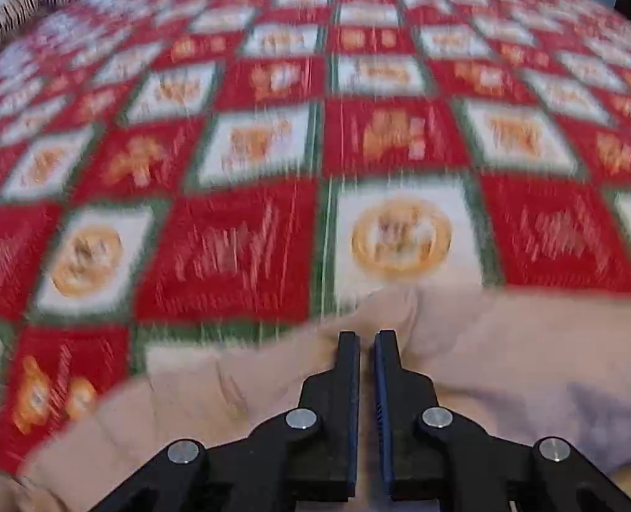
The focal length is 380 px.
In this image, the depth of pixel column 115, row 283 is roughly 186mm.
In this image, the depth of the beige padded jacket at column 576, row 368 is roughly 122mm.
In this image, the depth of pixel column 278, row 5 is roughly 437mm.
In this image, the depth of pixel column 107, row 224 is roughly 213mm.
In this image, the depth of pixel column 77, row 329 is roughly 173mm.
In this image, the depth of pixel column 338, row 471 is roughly 67mm.
